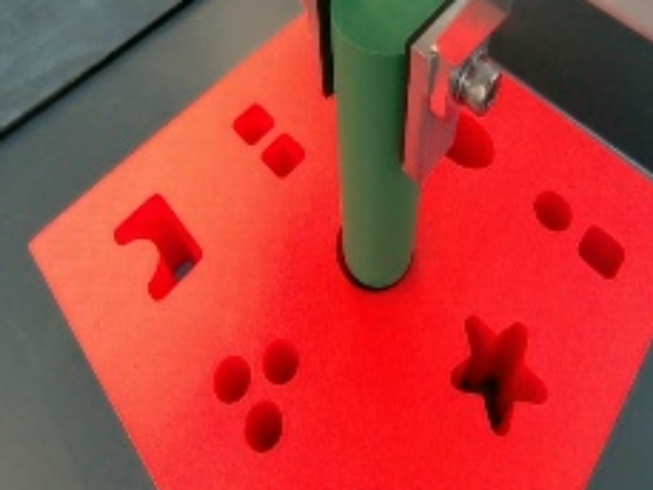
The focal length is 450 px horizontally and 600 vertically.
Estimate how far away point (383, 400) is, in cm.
17.3
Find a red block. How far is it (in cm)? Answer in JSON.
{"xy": [275, 403], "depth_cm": 17.3}
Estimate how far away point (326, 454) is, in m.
0.164
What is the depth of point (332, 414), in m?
0.171
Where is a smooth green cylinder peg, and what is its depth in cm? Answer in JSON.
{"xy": [377, 9], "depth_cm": 12.5}
